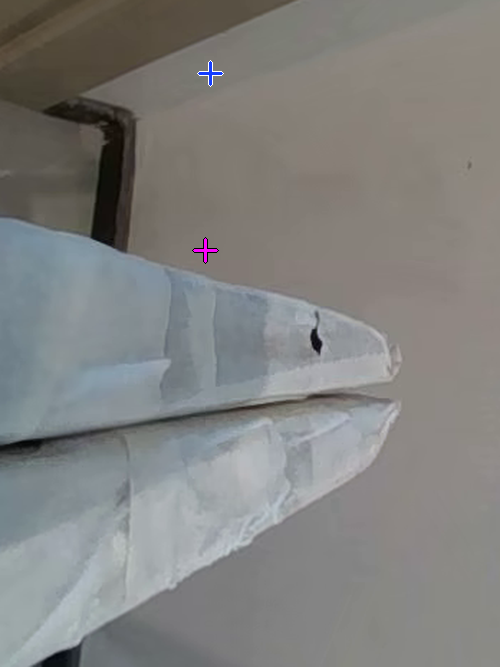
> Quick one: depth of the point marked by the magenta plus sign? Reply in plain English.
I'd estimate 775 millimeters.
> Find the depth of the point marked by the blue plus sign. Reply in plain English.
It's roughly 755 millimeters from the lens.
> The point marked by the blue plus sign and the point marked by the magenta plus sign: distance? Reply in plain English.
143 millimeters or so.
